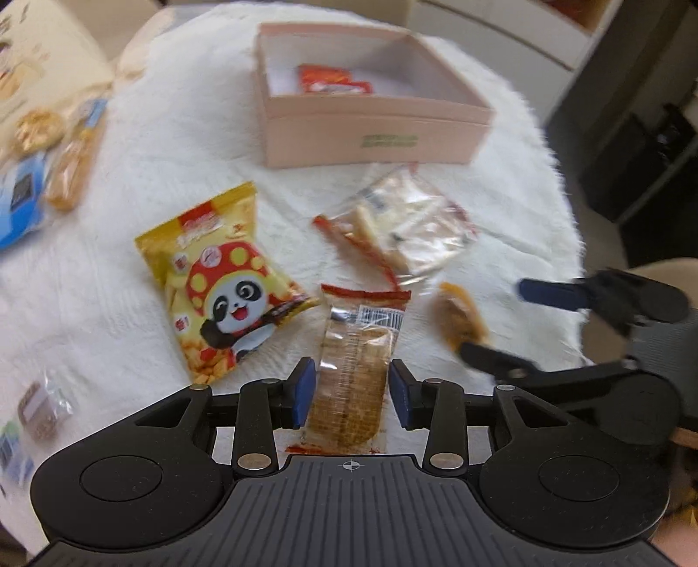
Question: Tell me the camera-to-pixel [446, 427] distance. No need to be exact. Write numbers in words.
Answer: three inches

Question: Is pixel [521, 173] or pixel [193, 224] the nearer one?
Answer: pixel [193, 224]

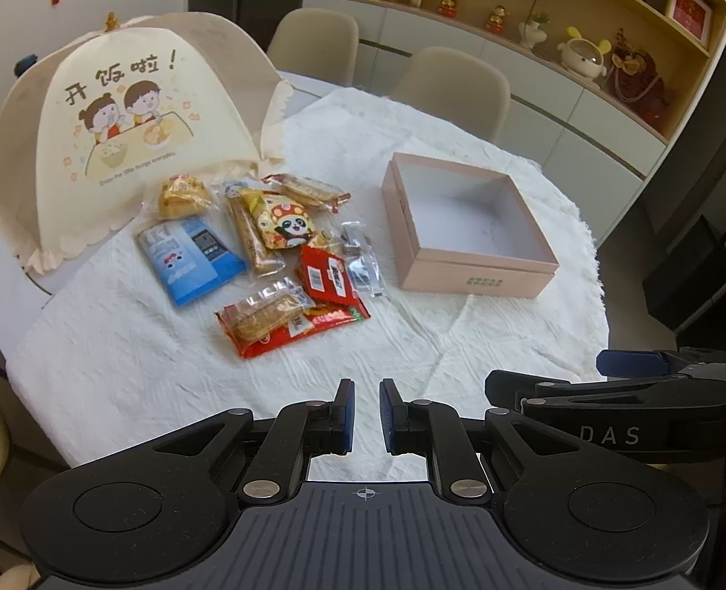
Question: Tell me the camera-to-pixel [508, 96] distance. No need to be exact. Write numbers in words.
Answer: thirty-seven inches

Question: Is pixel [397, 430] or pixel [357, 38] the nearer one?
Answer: pixel [397, 430]

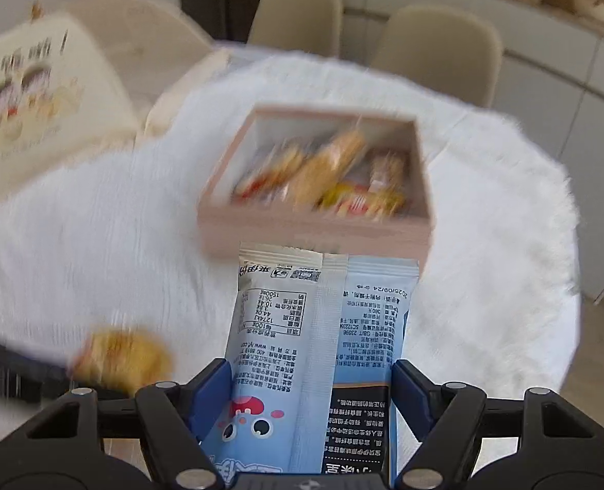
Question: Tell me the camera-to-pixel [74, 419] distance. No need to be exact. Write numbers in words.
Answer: three inches

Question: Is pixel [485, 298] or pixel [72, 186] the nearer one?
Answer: pixel [485, 298]

